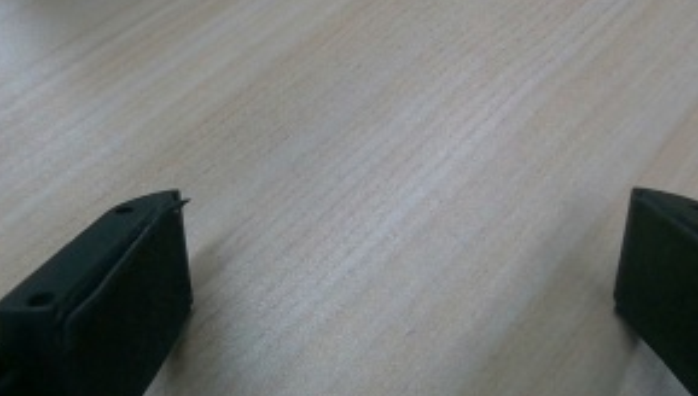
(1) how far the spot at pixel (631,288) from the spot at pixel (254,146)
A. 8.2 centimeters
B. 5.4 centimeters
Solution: A
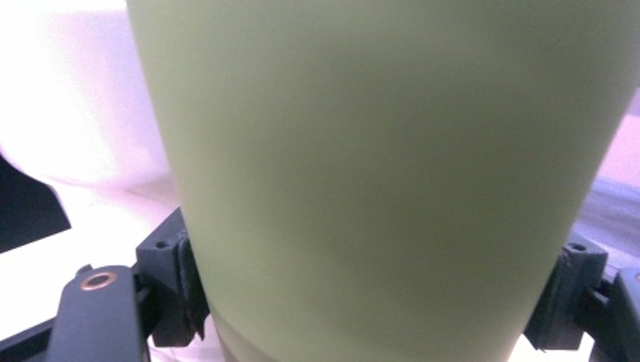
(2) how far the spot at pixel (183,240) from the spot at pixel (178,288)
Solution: 1.0 centimeters
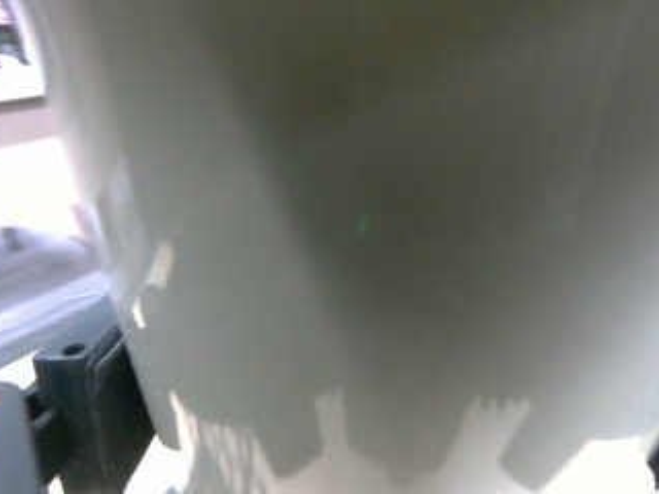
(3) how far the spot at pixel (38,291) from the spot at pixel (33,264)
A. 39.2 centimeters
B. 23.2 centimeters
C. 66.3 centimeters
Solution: B
